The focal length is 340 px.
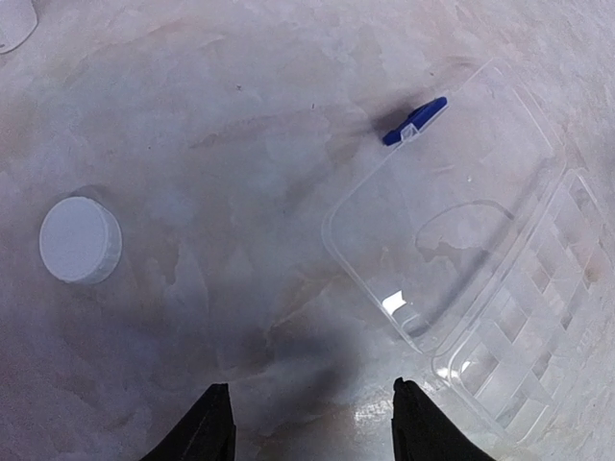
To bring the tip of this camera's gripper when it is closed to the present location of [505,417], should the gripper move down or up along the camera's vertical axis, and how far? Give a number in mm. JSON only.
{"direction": "down", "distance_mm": 36}

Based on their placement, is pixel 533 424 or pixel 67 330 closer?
pixel 67 330

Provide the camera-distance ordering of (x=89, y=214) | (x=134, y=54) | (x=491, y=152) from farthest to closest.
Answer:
(x=491, y=152)
(x=134, y=54)
(x=89, y=214)

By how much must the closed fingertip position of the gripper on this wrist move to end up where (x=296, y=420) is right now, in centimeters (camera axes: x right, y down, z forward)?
(-0.6, 1.7, 1.5)

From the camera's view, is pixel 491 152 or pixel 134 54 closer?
pixel 134 54

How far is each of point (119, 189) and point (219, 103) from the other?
0.050 meters

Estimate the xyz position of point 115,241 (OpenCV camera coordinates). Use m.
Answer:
(-0.066, 0.004, 0.104)

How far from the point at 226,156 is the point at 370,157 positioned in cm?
5.5

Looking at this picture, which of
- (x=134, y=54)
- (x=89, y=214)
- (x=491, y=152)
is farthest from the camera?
(x=491, y=152)

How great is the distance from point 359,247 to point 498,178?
0.256 ft

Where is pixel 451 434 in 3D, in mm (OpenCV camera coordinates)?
(32, 45, 62)

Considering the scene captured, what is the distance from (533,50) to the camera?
0.166 metres

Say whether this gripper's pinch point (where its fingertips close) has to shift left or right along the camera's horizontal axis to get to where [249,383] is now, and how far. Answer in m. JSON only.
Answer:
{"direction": "left", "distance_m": 0.022}

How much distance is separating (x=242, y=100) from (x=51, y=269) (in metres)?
0.094

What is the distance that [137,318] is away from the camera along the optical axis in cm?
10.5

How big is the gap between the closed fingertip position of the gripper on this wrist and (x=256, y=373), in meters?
0.025

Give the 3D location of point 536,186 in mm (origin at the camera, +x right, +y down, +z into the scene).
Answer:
(116, -22, 145)

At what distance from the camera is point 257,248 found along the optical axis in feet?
0.383

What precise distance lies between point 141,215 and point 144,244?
0.010 metres

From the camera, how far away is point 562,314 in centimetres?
13.6

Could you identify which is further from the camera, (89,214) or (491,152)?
(491,152)

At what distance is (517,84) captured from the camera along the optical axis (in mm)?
155

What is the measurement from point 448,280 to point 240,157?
0.094 metres

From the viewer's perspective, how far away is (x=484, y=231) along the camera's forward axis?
134mm

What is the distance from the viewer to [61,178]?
0.107m

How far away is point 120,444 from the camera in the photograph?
0.095m

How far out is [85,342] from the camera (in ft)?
0.328
